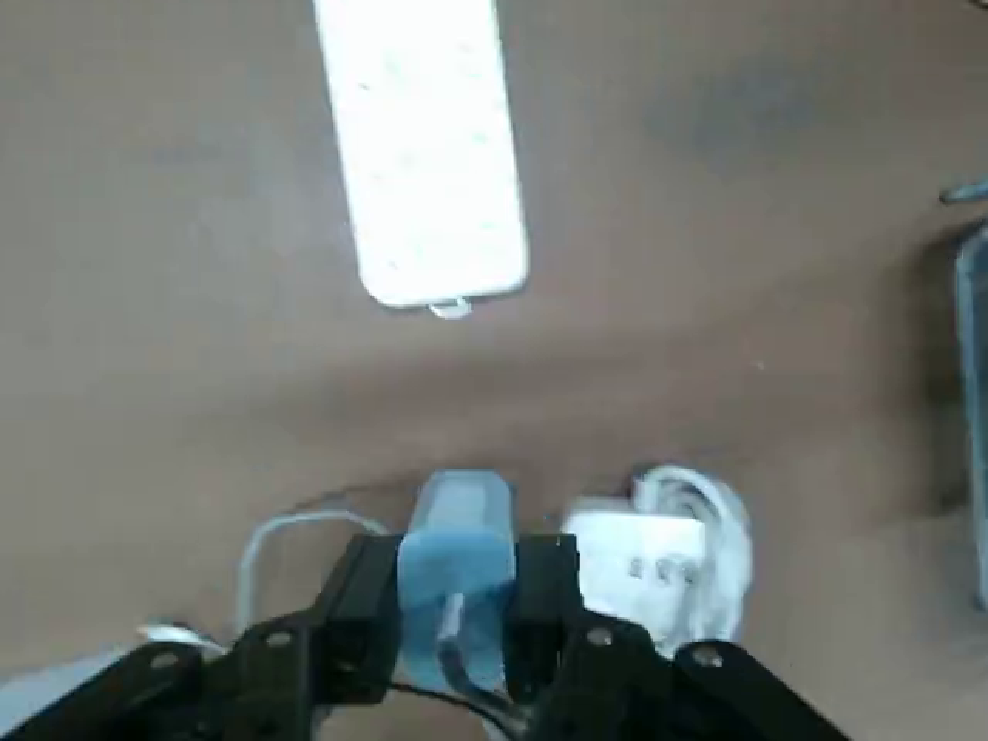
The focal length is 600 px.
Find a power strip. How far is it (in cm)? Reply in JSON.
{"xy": [419, 147], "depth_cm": 28.3}
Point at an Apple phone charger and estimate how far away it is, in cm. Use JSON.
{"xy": [454, 534], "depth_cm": 12.6}
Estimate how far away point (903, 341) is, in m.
0.365
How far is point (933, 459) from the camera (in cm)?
38.1
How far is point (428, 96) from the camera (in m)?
0.280
